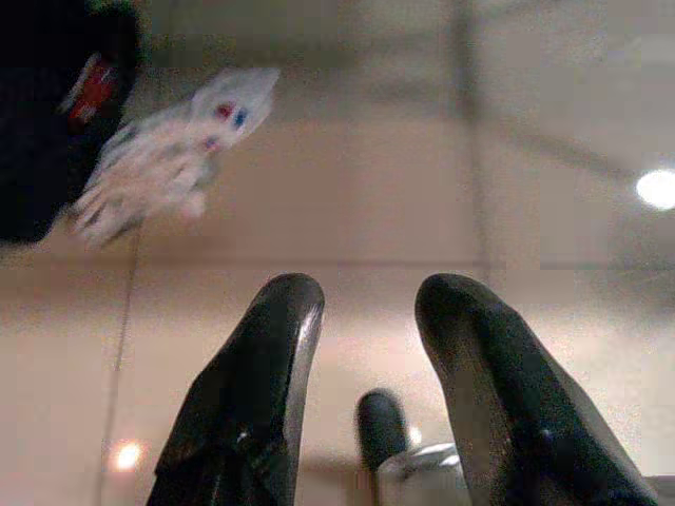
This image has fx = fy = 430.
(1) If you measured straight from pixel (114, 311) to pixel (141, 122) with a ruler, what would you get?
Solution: about 11.1 in
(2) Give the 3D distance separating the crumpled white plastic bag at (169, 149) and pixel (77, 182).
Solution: about 5.4 in
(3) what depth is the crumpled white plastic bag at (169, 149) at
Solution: about 24.9 in
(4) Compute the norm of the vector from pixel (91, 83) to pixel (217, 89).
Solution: about 6.9 in
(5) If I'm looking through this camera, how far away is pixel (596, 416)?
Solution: about 2.4 in
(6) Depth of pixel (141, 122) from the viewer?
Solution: about 24.9 in
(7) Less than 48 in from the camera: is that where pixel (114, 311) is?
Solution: yes
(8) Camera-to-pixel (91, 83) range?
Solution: about 23.9 in
